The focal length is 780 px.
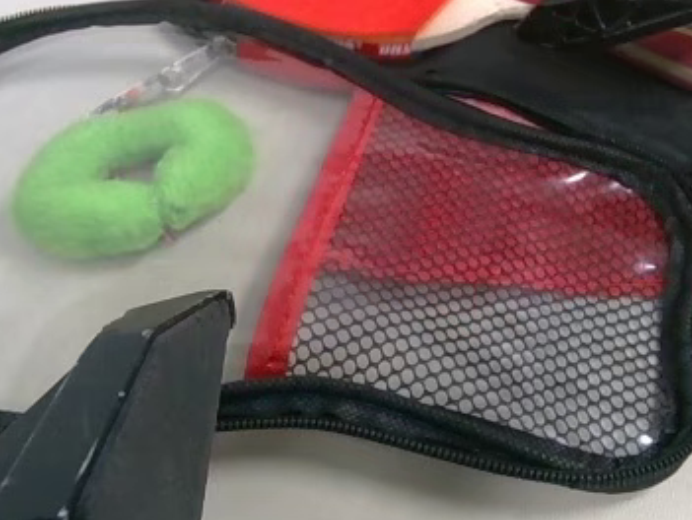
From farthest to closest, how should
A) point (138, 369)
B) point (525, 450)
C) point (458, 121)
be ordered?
point (458, 121) → point (525, 450) → point (138, 369)

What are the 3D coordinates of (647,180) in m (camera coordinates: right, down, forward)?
(0.085, -0.022, 0.212)

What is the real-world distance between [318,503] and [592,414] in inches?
2.51

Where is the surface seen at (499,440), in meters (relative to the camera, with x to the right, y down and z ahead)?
(0.033, 0.038, 0.163)

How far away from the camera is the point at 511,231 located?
0.682ft

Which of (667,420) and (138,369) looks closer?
(138,369)

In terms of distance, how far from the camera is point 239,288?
0.208 meters

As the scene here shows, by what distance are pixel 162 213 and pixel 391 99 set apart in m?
0.075

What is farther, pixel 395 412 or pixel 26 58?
pixel 26 58

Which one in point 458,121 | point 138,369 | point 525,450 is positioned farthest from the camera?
point 458,121

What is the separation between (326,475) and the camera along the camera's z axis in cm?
17.1

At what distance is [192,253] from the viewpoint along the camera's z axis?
21.6 centimetres

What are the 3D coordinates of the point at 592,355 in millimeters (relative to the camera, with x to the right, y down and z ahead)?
(59, 23, 183)

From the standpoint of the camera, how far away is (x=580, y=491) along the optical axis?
16.6 cm

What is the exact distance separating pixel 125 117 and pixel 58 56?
6.4cm

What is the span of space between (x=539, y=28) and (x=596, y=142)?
2.37 inches

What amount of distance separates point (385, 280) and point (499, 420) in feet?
0.153

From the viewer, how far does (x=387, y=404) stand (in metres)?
0.169

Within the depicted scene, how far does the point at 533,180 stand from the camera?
21.8 cm

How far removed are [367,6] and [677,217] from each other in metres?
0.131

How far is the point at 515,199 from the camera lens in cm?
21.4

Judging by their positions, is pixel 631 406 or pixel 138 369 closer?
pixel 138 369

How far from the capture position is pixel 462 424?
0.166 metres
